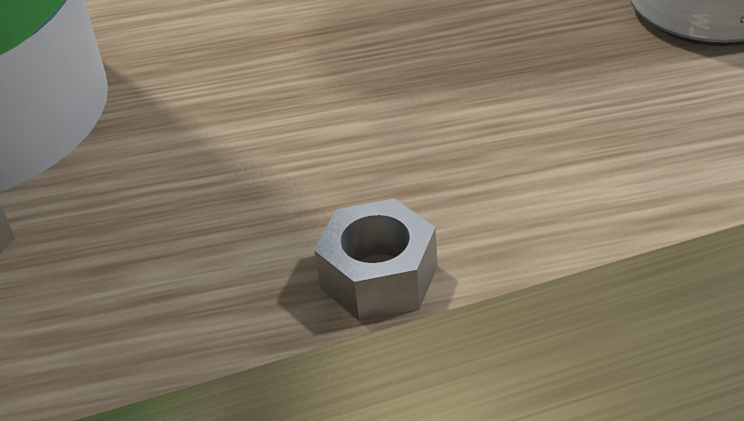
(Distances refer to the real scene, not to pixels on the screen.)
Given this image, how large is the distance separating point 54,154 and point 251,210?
6.3cm

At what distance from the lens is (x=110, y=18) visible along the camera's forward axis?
1.255 feet

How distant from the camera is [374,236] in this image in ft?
0.935

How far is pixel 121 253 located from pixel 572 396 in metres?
0.125

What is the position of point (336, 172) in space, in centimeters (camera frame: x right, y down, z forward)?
(-1.0, -1.0, 31.5)

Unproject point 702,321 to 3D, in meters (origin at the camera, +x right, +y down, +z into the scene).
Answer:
(0.072, 0.024, 0.249)

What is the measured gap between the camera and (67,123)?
0.326m

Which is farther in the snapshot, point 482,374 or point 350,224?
point 350,224

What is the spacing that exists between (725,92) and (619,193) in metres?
0.054

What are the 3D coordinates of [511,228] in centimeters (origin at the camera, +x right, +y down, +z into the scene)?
(3.6, 0.5, 29.3)

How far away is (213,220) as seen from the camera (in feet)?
0.997

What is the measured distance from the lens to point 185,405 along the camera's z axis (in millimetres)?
243

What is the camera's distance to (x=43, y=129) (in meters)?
0.319

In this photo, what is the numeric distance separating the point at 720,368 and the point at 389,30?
16.8cm

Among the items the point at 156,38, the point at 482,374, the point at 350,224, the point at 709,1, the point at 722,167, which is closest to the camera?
the point at 482,374

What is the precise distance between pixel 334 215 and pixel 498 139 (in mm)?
62

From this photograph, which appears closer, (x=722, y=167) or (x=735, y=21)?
(x=722, y=167)

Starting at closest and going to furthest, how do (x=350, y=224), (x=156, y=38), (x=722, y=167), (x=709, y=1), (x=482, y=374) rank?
(x=482, y=374), (x=350, y=224), (x=722, y=167), (x=709, y=1), (x=156, y=38)

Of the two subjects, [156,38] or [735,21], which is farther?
[156,38]

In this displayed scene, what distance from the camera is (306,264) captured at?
0.289m

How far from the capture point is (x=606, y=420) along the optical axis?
23.2cm

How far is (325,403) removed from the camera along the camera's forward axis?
0.241 m

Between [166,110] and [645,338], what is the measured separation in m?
0.163
